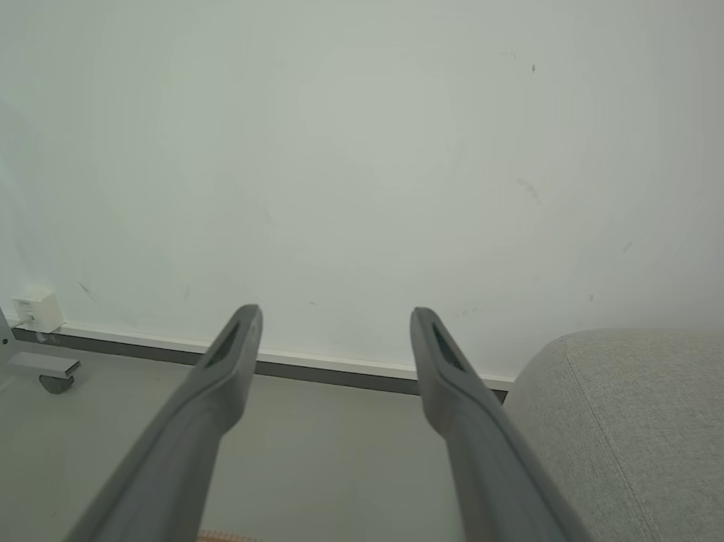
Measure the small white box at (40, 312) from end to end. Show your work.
True size ≈ 9.2 cm
Edge pixels: (18, 317), (59, 309)
Size in pixels = sqrt((59 - 18)^2 + (317 - 309)^2) = 42 px
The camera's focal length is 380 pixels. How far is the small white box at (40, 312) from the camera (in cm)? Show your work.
Distance from the camera = focal length * true size / size in pixels = 380 * 9.2 / 42 = 83.2 cm
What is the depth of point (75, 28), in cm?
59.7
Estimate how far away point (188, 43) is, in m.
0.57
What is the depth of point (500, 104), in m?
0.52
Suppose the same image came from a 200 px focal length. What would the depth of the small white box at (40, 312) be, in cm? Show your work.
Distance from the camera = focal length * true size / size in pixels = 200 * 9.2 / 42 = 43.8 cm
